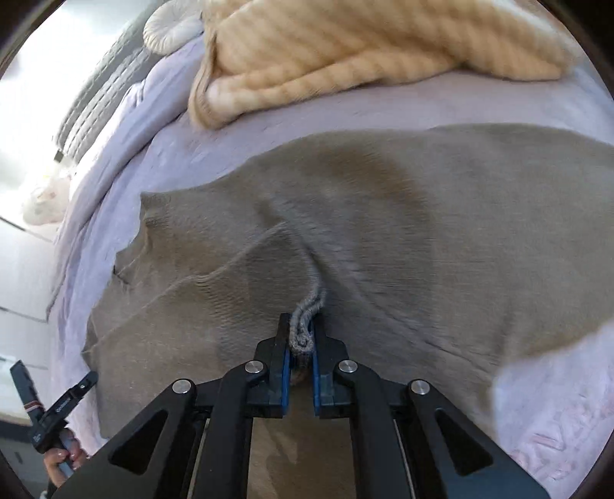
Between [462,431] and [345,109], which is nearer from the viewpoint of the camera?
[462,431]

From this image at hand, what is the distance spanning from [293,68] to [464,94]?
15.5 cm

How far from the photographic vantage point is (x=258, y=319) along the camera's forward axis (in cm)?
11.8

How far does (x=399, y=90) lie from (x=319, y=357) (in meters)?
0.205

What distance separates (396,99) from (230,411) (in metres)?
0.220

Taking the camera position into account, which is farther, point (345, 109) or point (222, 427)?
point (345, 109)

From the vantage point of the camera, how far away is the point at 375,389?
0.200ft

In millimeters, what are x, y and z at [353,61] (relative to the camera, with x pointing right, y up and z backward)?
(41, 161, -138)

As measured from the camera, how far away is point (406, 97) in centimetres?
14.6

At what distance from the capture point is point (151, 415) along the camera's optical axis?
0.158ft

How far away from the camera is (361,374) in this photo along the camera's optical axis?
68mm

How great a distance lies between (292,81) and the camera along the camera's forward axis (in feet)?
0.561

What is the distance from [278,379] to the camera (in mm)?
70

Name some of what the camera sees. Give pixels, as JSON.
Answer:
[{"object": "grey sweater", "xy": [403, 230]}, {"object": "striped cream garment", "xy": [345, 50]}]

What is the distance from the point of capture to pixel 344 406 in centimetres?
6.0

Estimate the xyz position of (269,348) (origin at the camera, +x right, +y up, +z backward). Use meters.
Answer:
(-0.013, -0.033, -0.086)
